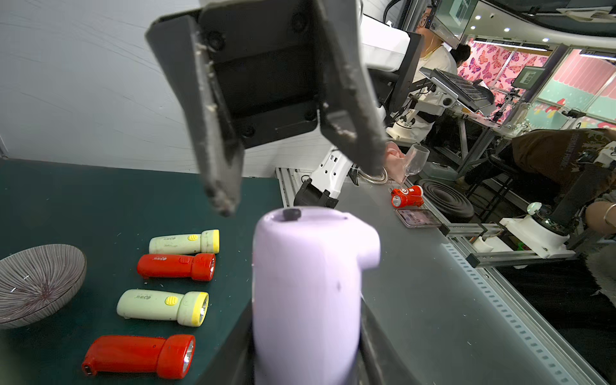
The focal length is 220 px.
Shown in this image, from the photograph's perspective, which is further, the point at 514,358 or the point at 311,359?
the point at 514,358

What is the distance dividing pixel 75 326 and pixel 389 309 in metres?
0.522

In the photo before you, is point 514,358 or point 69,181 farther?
point 69,181

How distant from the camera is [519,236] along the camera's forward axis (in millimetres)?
717

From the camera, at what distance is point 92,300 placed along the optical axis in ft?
1.112

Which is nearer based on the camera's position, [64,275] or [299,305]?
[299,305]

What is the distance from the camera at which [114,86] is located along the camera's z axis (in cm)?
54.0

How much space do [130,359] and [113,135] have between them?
56.4 cm

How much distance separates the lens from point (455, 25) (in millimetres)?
578

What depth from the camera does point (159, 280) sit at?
0.385m

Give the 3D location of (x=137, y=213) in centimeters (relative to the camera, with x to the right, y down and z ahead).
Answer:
(-37.6, 5.9, 48.6)

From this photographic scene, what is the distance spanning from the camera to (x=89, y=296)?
1.123 feet

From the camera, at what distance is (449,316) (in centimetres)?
46.0

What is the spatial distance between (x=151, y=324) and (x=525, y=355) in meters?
0.694

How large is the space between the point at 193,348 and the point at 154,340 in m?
0.052

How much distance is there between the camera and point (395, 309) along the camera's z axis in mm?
445

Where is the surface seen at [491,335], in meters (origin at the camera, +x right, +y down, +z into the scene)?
(0.391, 0.292, 0.449)
